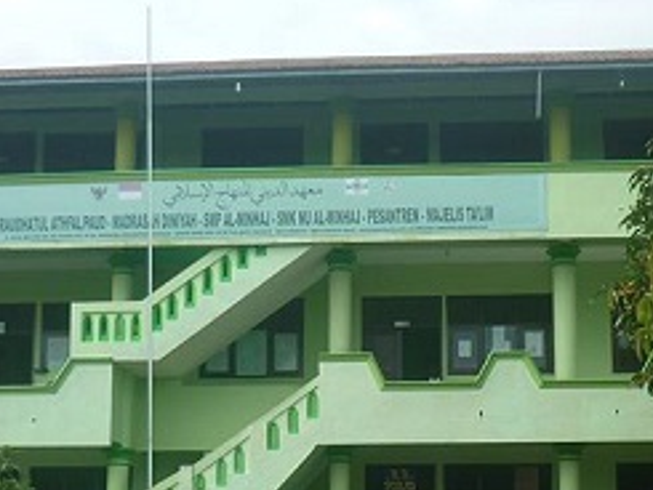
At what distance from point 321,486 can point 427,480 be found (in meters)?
1.82

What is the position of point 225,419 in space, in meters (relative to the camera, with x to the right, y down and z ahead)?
(-1.72, 2.97, 26.51)

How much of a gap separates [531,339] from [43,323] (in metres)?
8.56

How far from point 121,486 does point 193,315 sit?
10.2 feet

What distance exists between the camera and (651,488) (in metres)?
25.9

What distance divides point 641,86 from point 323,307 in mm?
6493

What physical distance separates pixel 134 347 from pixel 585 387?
7.04 meters

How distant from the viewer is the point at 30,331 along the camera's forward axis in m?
27.6

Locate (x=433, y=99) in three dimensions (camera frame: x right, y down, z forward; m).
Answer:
(1.83, -2.48, 26.73)

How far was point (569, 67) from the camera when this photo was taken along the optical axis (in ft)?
80.7

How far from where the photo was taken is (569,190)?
24531mm

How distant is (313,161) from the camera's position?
27316mm

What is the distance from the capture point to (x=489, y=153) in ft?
88.4

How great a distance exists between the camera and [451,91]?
25.9 meters

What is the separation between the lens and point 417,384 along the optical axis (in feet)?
78.8

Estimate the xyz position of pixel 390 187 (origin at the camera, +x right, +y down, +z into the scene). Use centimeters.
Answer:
(102, -91, 2489)

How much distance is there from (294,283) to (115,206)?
3.17 metres

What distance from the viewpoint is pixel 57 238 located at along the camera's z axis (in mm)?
25460
